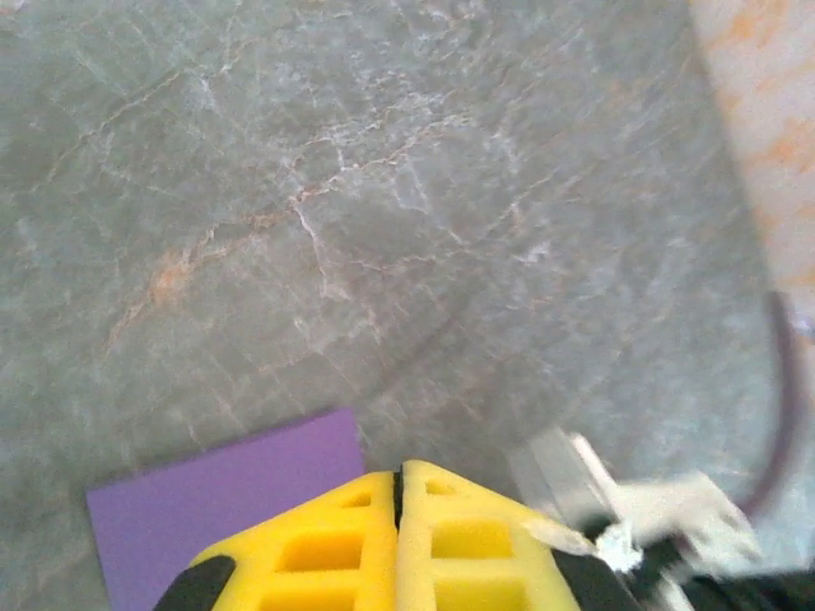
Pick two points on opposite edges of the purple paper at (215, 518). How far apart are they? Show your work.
True size ≈ 9.6 cm
Edges: (99, 557), (364, 469)
Size in pixels = √((364 - 99)² + (557 - 469)²) = 279 px
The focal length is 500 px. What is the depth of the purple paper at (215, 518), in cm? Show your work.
Depth = focal length × true size / size in pixels = 500 × 9.6 / 279 = 17.2 cm
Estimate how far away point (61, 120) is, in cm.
16.8
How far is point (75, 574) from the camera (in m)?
0.150
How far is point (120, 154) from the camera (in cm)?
17.7
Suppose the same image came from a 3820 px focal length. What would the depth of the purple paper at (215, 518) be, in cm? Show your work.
Depth = focal length × true size / size in pixels = 3820 × 9.6 / 279 = 131.4 cm
